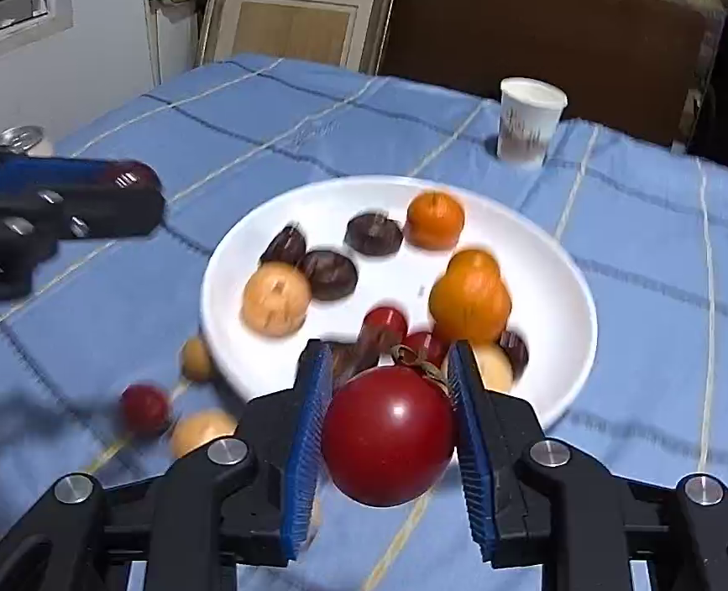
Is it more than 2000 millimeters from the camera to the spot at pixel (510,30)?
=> No.
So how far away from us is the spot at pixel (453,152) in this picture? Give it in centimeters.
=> I'd say 54.9 centimeters.
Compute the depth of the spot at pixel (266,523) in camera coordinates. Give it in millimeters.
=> Roughly 73 millimeters from the viewpoint.
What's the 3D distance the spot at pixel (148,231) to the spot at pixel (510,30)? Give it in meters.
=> About 1.277 meters.
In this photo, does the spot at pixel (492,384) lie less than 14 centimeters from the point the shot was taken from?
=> No.
